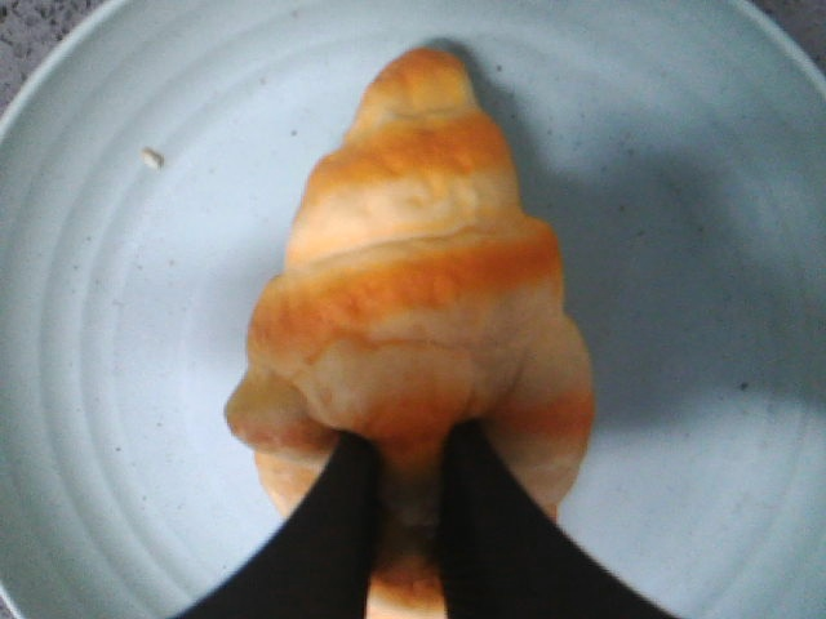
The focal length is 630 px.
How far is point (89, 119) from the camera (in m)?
0.13
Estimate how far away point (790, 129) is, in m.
0.12
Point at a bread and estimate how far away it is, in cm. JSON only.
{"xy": [413, 295], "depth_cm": 11.0}
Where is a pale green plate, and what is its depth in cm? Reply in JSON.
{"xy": [103, 323], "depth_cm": 15.2}
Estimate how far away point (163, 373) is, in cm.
15.5
